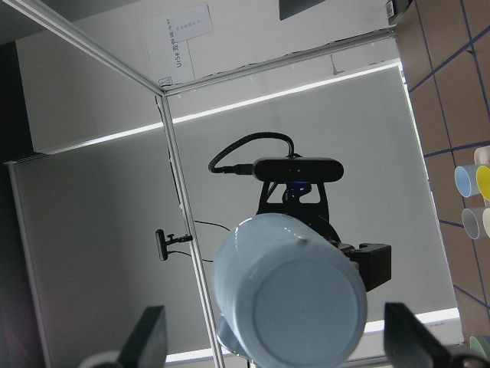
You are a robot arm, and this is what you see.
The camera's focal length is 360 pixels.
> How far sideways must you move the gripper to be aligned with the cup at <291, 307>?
Just about 1.1 cm to the right.
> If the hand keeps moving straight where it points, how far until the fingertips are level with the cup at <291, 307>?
Close to 2.3 cm.
